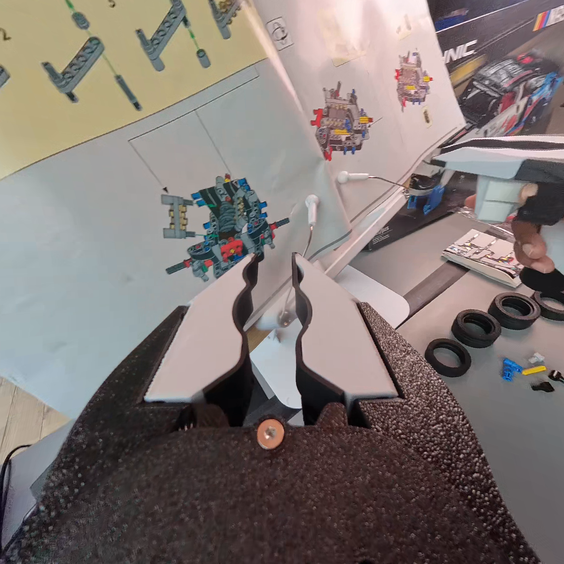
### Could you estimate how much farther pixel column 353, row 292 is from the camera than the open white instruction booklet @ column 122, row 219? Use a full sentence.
The depth gap between the open white instruction booklet @ column 122, row 219 and the farther pixel column 353, row 292 is 24.7 cm.

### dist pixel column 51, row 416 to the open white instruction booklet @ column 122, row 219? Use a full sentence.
The distance of pixel column 51, row 416 from the open white instruction booklet @ column 122, row 219 is about 153.3 cm.

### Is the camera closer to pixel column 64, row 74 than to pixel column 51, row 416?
yes

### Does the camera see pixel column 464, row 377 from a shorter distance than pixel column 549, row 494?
no

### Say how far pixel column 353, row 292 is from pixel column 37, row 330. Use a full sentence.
The Euclidean distance from pixel column 353, row 292 to pixel column 37, row 330 measures 34.7 cm.

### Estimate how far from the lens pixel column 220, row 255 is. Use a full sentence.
The picture puts pixel column 220, row 255 at a depth of 15.4 cm.

